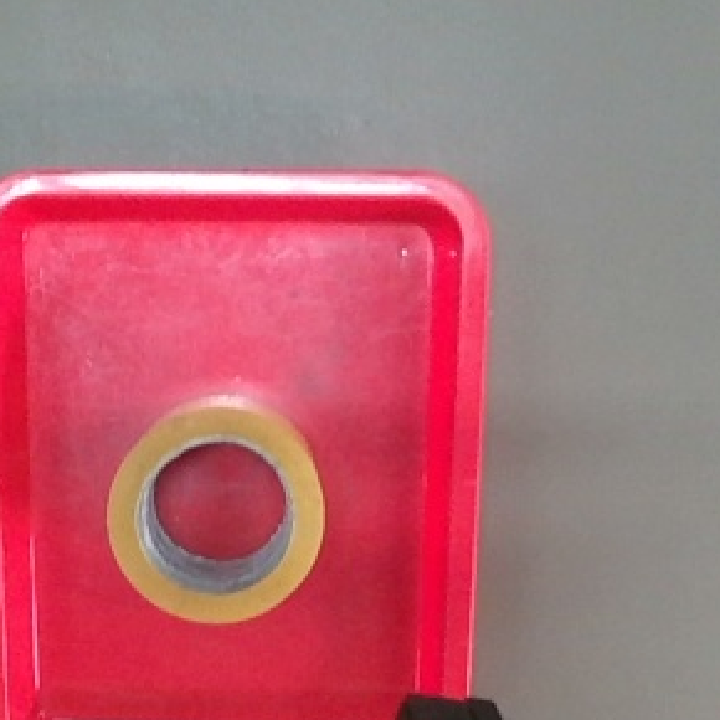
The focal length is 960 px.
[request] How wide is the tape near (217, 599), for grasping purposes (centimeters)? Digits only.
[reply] 10.8
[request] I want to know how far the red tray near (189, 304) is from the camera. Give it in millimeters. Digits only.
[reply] 516
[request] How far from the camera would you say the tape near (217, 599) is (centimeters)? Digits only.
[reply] 49.0
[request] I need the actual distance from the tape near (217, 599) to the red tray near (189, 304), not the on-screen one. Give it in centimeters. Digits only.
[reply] 15.6
